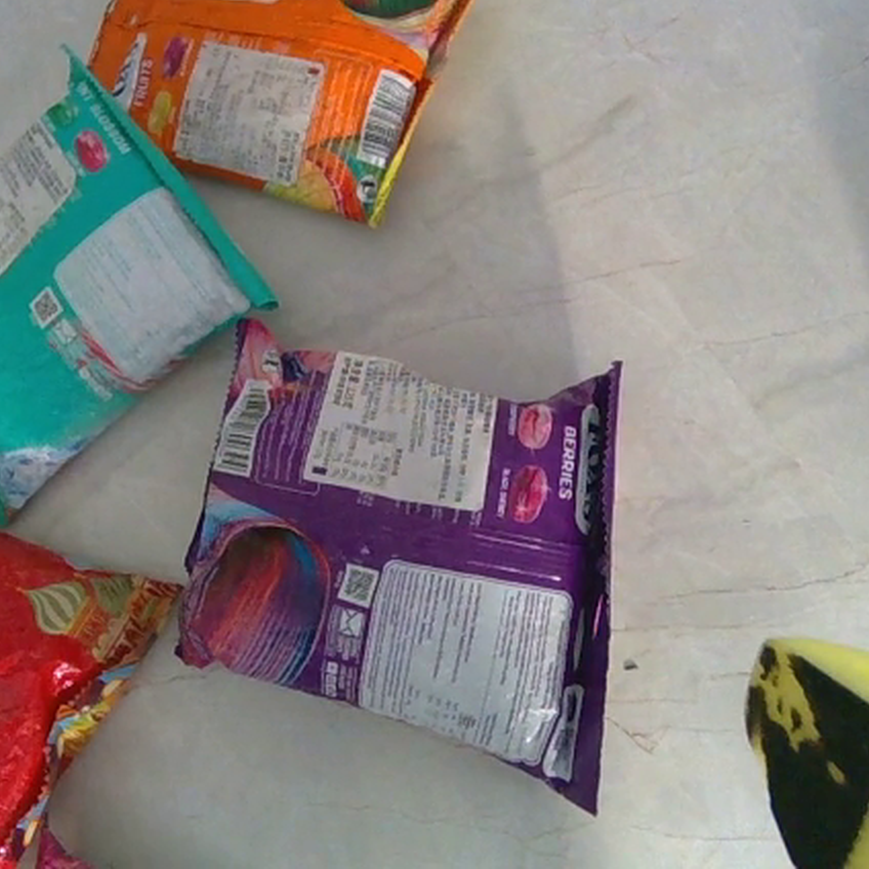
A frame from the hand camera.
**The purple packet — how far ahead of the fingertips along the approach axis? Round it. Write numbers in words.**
fourteen centimetres

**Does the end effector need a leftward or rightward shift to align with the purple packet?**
right

